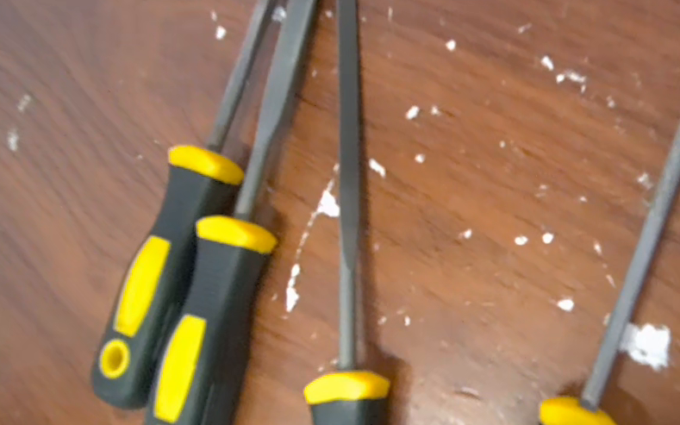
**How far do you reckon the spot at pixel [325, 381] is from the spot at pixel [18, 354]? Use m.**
0.111 m

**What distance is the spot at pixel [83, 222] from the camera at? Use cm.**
20.4 cm

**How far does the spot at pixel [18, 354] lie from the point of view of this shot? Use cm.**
20.6 cm

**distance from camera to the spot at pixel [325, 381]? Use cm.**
13.6 cm

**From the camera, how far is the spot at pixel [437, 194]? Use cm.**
14.3 cm

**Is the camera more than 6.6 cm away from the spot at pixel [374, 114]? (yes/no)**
Yes

